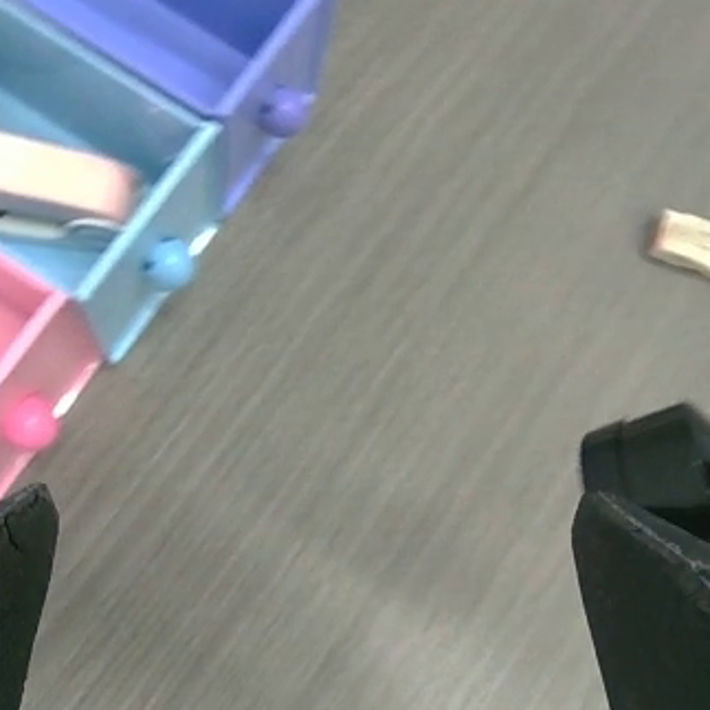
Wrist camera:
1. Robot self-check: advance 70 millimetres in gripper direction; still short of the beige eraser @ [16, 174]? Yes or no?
Yes.
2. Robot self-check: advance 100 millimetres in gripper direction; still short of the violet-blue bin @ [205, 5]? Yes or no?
Yes.
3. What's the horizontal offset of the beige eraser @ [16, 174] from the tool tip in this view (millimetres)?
110 millimetres left.
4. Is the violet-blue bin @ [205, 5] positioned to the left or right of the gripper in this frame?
Left.
